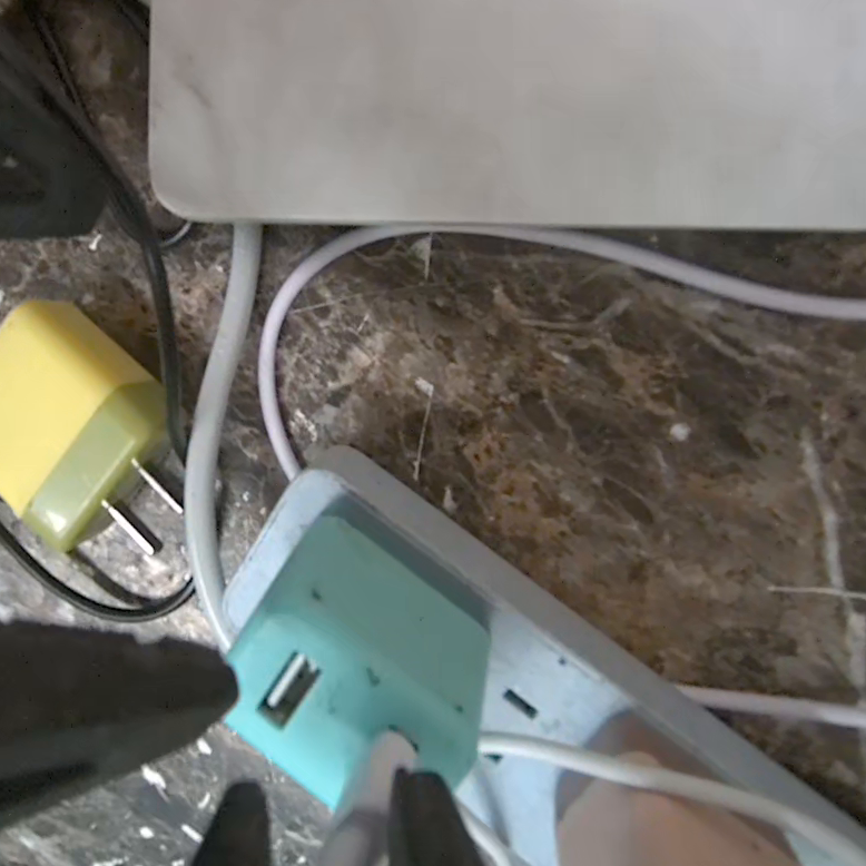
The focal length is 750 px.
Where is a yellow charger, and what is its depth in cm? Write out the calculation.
Position in the image: (57, 405)
Edge pixels: (12, 509), (142, 367)
Size in the image = sqrt((142 - 12)^2 + (509 - 367)^2) = 193 px
Physical size ≈ 4.4 cm
Depth = focal length * physical size / size in the image = 750 * 4.4 / 193 = 17.1 cm
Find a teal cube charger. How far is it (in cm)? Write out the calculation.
Position in the image: (361, 656)
Edge pixels: (258, 606), (474, 758)
Size in the image = sqrt((474 - 258)^2 + (758 - 606)^2) = 264 px
Physical size ≈ 3.9 cm
Depth = focal length * physical size / size in the image = 750 * 3.9 / 264 = 11.1 cm
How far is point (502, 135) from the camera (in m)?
0.163
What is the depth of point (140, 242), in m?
0.193
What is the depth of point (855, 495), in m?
0.173
